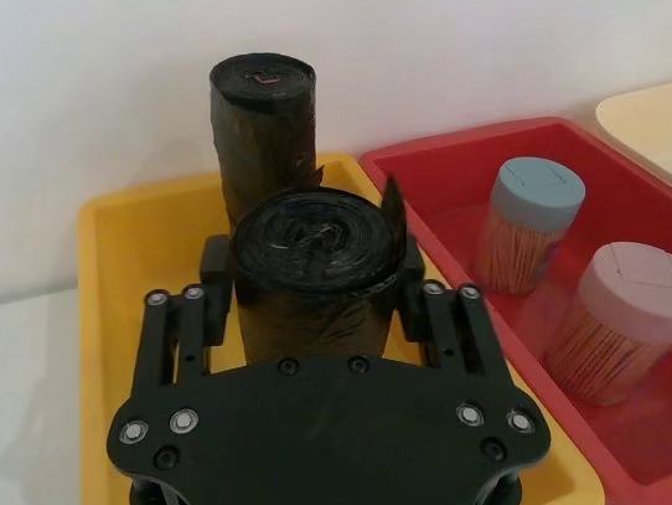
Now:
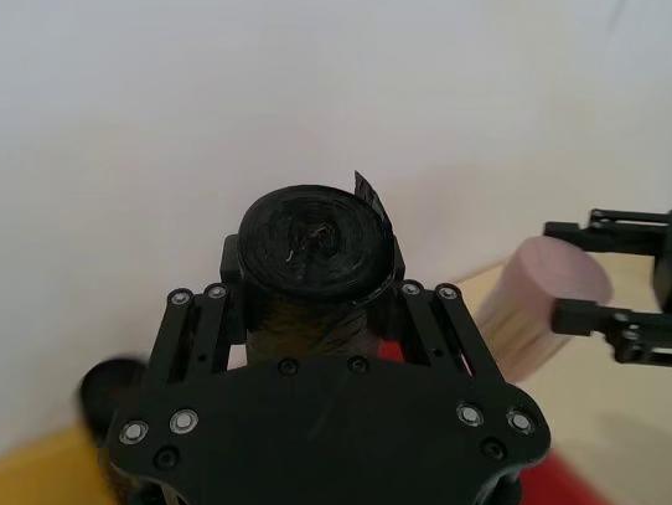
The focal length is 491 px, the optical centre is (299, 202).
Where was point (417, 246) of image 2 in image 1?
[584, 30]
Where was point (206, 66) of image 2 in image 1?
out of view
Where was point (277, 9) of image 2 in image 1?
out of view
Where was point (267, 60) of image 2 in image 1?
out of view
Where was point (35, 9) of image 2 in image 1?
out of view
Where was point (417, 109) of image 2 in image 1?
out of view
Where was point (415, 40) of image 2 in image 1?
out of view
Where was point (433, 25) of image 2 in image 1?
out of view
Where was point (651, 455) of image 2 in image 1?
out of view
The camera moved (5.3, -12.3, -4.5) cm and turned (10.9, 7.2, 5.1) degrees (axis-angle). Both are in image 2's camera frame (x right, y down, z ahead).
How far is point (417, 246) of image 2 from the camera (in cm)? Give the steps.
Same point in image 1: (584, 30)
Lens distortion: small
Corrected for the turn = (584, 30) rotated by (-10.9, -7.2, -5.1) degrees = (485, 117)
Disparity in y = 117 - 246 = -129 px
Pixels from centre = 117 - 202 = -85 px
Depth = (focal length · move down - pixels from centre · move ahead) / disparity = (491 · (-12.3) - (-85) · (-4.5)) / (-129) = (-6039.3 - 382.5) / (-129) = -6421.8 / (-129) = 49.8 cm
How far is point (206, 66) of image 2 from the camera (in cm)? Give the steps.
Same point in image 1: out of view, so can't triangulate
Depth by eye ≈ 32.4 cm
